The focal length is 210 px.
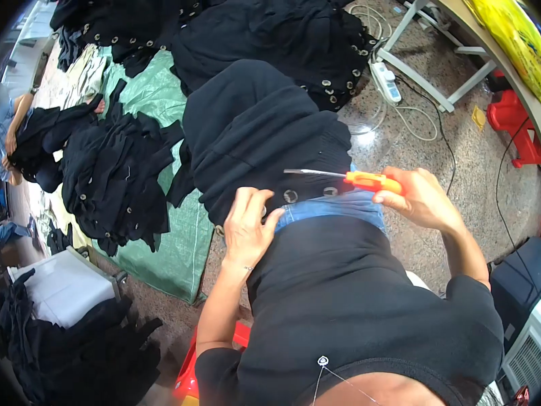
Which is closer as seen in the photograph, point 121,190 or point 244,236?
point 244,236

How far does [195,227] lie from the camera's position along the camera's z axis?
854 millimetres

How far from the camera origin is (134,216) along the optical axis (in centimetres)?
73.0

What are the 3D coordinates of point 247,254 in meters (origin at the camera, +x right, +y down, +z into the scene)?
(-0.035, 0.078, 0.312)

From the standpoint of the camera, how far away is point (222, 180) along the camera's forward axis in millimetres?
372

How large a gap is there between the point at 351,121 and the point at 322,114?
1.343 feet

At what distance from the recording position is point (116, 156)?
623 mm

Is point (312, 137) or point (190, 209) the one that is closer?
point (312, 137)

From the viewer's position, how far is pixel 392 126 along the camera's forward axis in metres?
0.636

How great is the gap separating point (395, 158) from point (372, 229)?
1.548 feet

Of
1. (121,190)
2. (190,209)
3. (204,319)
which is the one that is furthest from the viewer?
(190,209)

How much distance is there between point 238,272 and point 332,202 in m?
0.206

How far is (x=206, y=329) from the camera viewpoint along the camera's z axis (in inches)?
12.53

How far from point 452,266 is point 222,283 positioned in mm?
399

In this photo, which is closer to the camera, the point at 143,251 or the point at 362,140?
the point at 362,140

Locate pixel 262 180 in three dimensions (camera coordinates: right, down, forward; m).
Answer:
(-0.014, -0.041, 0.373)

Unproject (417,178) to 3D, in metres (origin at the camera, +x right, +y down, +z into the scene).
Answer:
(0.193, -0.033, 0.224)

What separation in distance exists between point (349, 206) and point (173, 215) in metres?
0.756

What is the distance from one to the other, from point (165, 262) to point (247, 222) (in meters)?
0.831

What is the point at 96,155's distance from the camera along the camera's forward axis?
58.4 cm

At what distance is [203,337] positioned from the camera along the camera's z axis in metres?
0.315

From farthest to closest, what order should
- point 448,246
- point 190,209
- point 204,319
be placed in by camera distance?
point 190,209
point 204,319
point 448,246

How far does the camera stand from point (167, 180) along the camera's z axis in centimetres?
81.3
